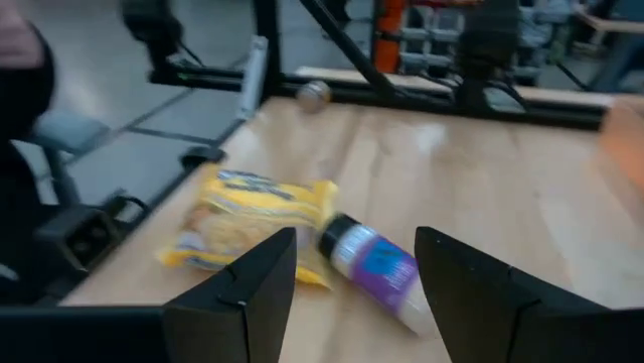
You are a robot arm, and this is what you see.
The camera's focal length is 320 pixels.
To center the gripper's aim on the bottle at [377, 266], which vertical direction in the camera picture?
down
sideways offset the bag at [253, 216] vs gripper
Give it in centimeters. Count right as positive.
-7.4
On which side, left or right, of the fingers is the bottle at [377, 266]?
right
